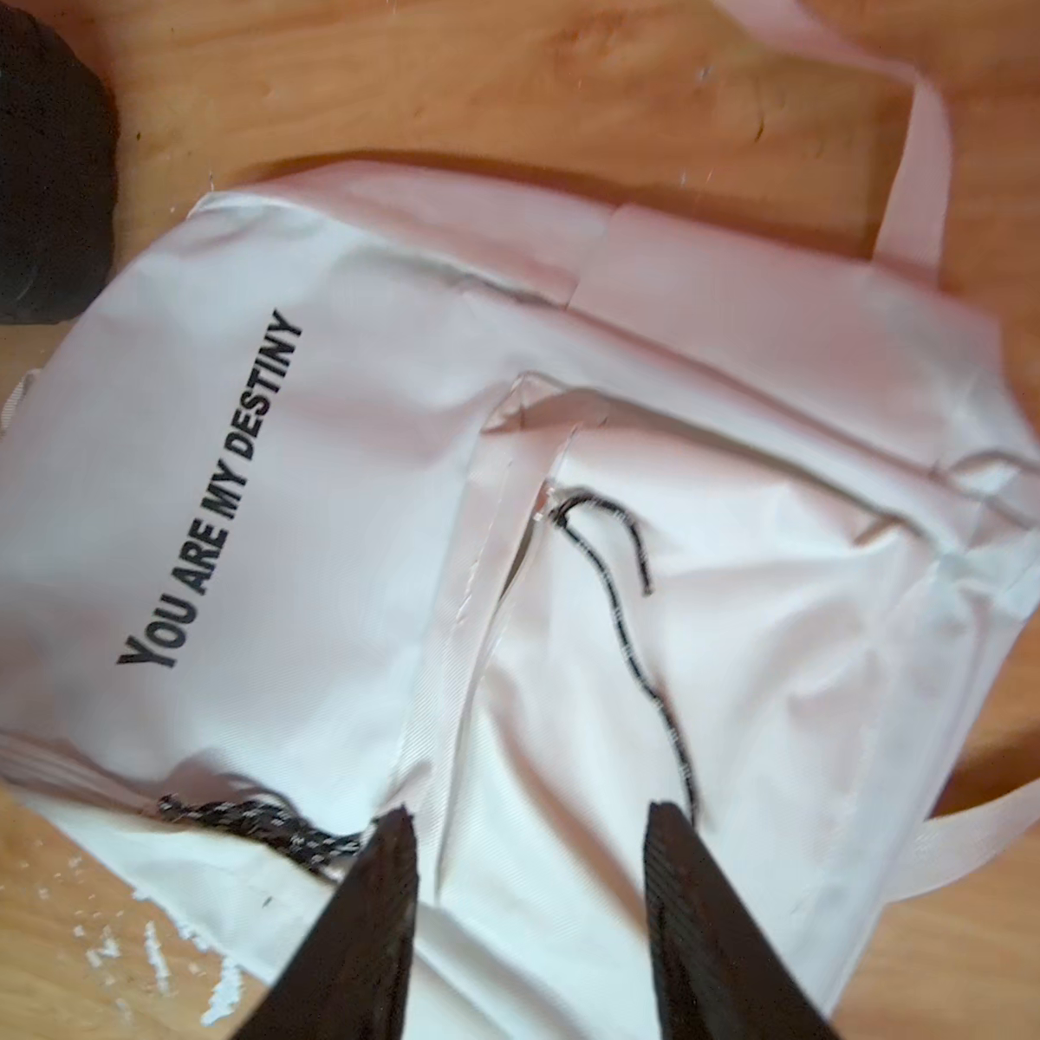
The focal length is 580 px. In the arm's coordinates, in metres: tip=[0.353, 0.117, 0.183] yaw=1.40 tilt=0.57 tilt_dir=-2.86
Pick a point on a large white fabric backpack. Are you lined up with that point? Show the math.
Large white fabric backpack: at (423, 406)
Spot straight below the gripper: (621, 660)
Gap right in the image ≈ -0.086 m
Gap up in the image ≈ 0.097 m
Image right, in the arm's axes = (cos(yaw), sin(yaw)) = (cos(1.40), sin(1.40)) = (0.170, 0.985)
Image up, in the arm's axes = (-sin(yaw), cos(yaw)) = (-0.985, 0.170)
Move = gap right · image right + gap up · image up = -0.086 · (0.170, 0.985) + 0.097 · (-0.985, 0.170) = (-0.110, -0.068) m
New position = tip + move = (0.353, 0.117) + (-0.110, -0.068) = (0.243, 0.049) m
Distance to move = √((-0.110)² + (-0.068)²) = 0.129 m
Lined up (within 0.02 m)? 0.129 ≥ 0.02, so no
